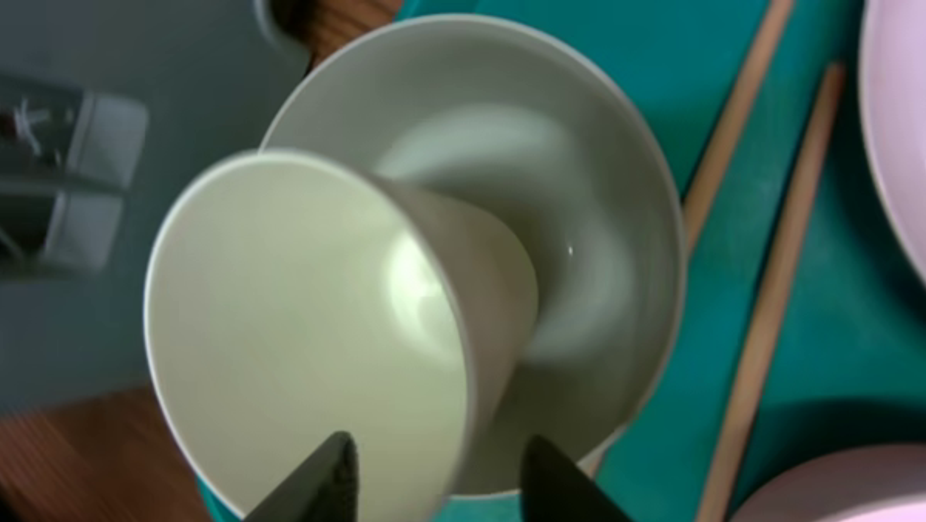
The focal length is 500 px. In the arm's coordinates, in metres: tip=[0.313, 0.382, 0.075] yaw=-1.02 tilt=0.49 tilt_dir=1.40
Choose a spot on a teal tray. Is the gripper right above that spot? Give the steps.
Teal tray: at (851, 380)
Where the gripper would land: (522, 360)
Error right in the picture: about 0.087 m
Error up in the picture: about 0.003 m
Picture right, in the arm's axes = (cos(yaw), sin(yaw)) = (cos(-1.02), sin(-1.02)) = (0.523, -0.852)
Picture up, in the arm's axes = (-sin(yaw), cos(yaw)) = (0.852, 0.523)
Move = error right * picture right + error up * picture up = 0.087 * (0.523, -0.852) + 0.003 * (0.852, 0.523) = (0.048, -0.073) m
Goal = tip + move = (0.313, 0.382) + (0.048, -0.073) = (0.361, 0.309) m
Distance to move = sqrt(0.048^2 + (-0.073)^2) = 0.087 m
Lined up (within 0.02 m)? 0.087 >= 0.02, so no
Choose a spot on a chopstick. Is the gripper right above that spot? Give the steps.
Chopstick: at (786, 249)
Where the gripper would land: (522, 360)
Error right in the picture: about 0.069 m
Error up in the picture: about 0.038 m
Picture right, in the arm's axes = (cos(yaw), sin(yaw)) = (cos(-1.02), sin(-1.02)) = (0.523, -0.852)
Picture up, in the arm's axes = (-sin(yaw), cos(yaw)) = (0.852, 0.523)
Move = error right * picture right + error up * picture up = 0.069 * (0.523, -0.852) + 0.038 * (0.852, 0.523) = (0.068, -0.039) m
Goal = tip + move = (0.313, 0.382) + (0.068, -0.039) = (0.381, 0.343) m
Distance to move = sqrt(0.068^2 + (-0.039)^2) = 0.078 m
Lined up (within 0.02 m)? 0.078 >= 0.02, so no
